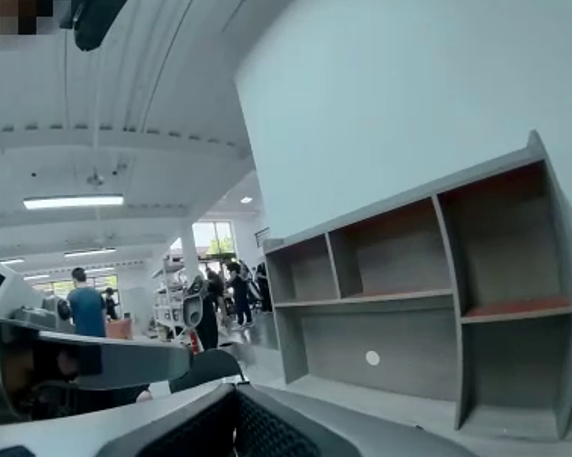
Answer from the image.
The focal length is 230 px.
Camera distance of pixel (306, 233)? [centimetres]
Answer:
Pixel (306, 233) sits about 81 centimetres away.
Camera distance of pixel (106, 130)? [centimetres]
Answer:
Pixel (106, 130) sits about 177 centimetres away.
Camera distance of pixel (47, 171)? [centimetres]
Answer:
Pixel (47, 171) sits about 179 centimetres away.
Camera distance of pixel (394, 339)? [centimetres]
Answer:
Pixel (394, 339) sits about 65 centimetres away.
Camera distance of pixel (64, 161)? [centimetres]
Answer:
Pixel (64, 161) sits about 181 centimetres away.
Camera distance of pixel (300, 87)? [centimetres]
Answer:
Pixel (300, 87) sits about 95 centimetres away.
